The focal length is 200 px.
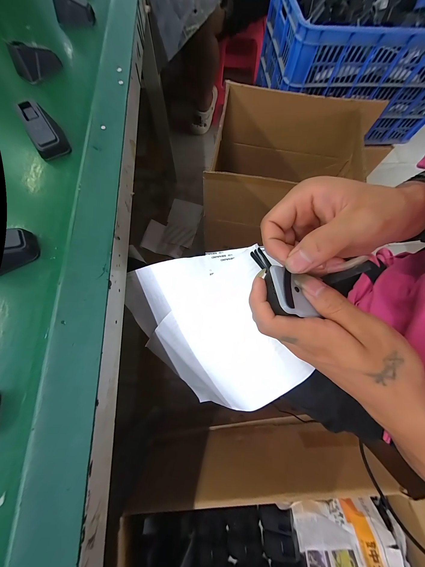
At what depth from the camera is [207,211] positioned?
2.076 feet

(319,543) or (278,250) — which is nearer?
(278,250)

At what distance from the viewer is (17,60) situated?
1.095ft

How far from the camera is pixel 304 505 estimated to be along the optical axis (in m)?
0.418

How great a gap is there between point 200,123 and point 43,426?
5.151ft

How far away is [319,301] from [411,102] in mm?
945

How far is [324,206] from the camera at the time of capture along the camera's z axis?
0.506 feet

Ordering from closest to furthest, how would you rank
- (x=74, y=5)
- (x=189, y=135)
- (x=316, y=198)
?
(x=316, y=198)
(x=74, y=5)
(x=189, y=135)

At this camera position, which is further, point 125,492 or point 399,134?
point 399,134

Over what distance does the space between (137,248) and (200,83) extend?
3.285 feet

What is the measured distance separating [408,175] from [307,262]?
1.702 m

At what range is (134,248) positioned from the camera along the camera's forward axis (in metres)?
1.012

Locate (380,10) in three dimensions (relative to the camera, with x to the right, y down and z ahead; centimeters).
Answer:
(49.8, -80.7, 59.4)

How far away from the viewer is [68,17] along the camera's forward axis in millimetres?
399

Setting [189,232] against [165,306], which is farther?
[189,232]

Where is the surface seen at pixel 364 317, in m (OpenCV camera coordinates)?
(0.111, 0.025, 0.147)

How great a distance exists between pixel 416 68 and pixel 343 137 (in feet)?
0.675

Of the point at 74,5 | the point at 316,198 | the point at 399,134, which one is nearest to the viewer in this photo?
the point at 316,198

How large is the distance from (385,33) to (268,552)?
1.189 metres

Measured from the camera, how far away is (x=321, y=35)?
48.2cm

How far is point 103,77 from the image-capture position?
34.7cm

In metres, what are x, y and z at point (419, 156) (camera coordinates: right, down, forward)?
(1.420, -0.875, 1.379)

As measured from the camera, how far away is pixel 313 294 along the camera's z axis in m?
0.162
